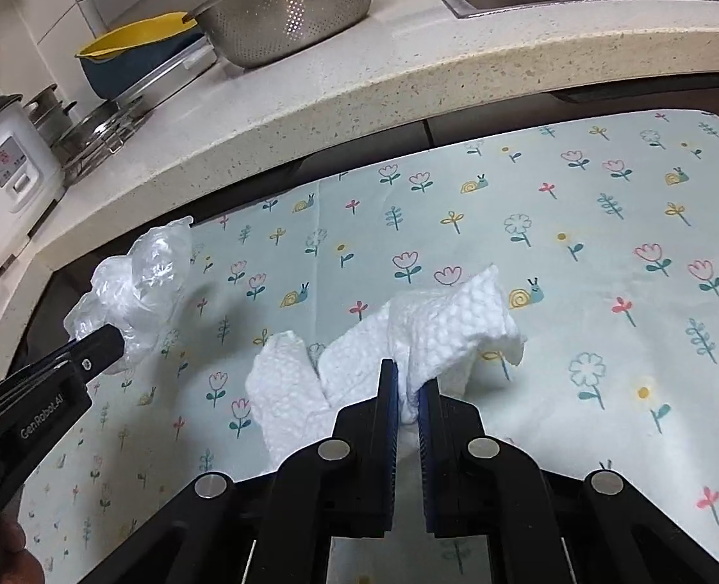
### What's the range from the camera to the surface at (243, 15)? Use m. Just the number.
0.369

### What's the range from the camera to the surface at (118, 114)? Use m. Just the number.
0.578

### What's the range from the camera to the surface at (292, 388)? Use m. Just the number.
0.137

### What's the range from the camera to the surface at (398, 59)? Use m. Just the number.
0.268

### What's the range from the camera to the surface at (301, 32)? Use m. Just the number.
0.390

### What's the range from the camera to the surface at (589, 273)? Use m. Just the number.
0.173

